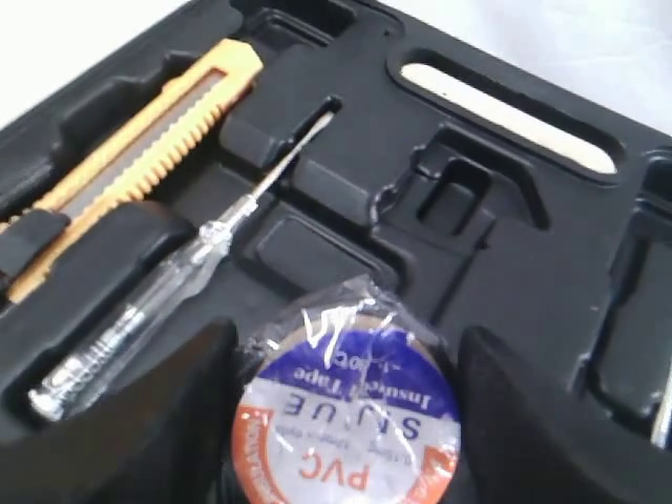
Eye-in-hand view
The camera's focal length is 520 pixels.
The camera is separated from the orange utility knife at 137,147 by 188 millimeters.
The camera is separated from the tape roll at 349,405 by 104 millimeters.
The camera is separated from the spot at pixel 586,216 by 182 millimeters.
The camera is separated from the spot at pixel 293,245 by 175 millimeters.
